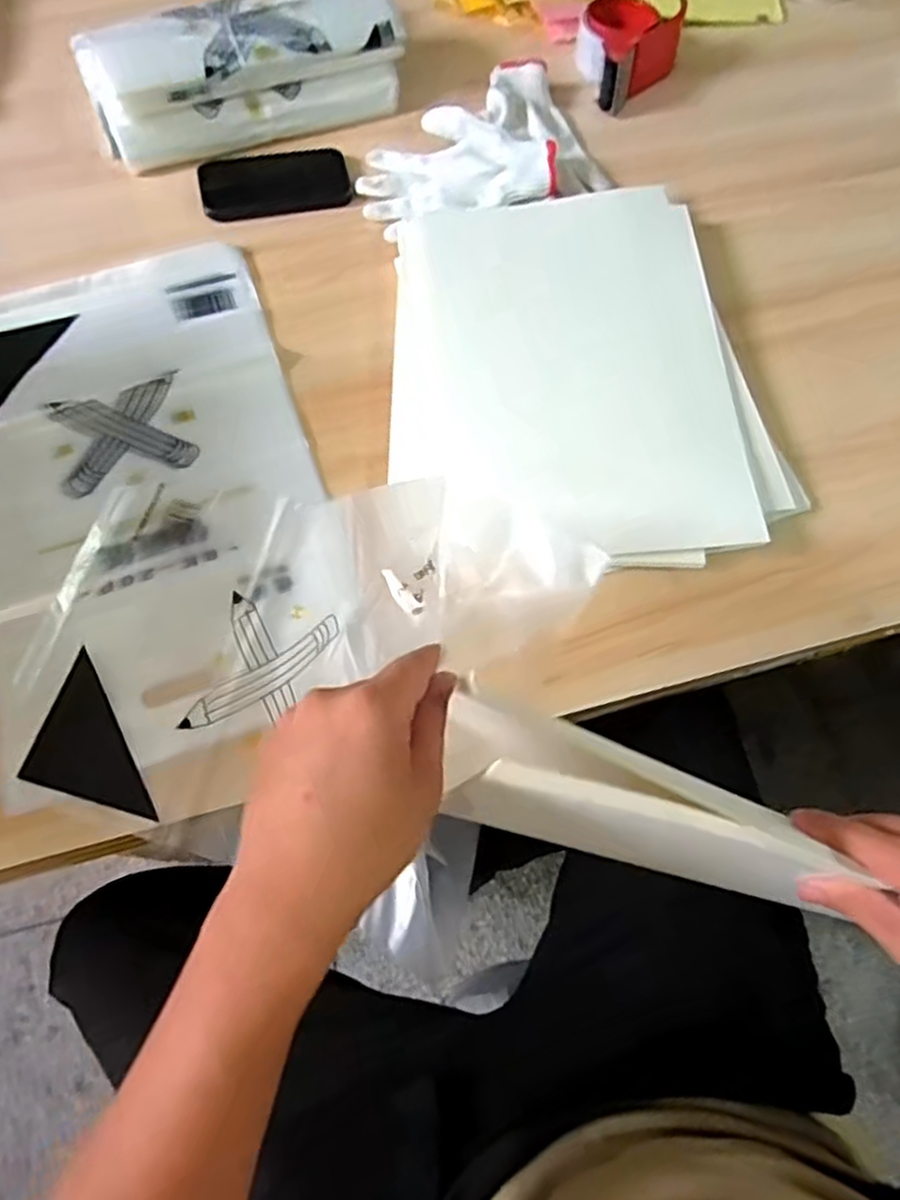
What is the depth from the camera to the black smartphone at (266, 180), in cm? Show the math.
Edge pixels: (199, 195), (351, 176)
Actual span across the view ≈ 15.4 cm
Span in the image = √((351 - 199)² + (195 - 176)²) = 153 px
Focal length ≈ 730 px
Distance from the camera = focal length · actual span / span in the image = 730 · 15.4 / 153 = 73.5 cm
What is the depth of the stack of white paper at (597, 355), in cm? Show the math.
Edge pixels: (388, 478), (797, 478)
Actual span across the view ≈ 37.6 cm
Span in the image = 797 - 388 = 409 px
Distance from the camera = focal length · actual span / span in the image = 730 · 37.6 / 409 = 67.1 cm
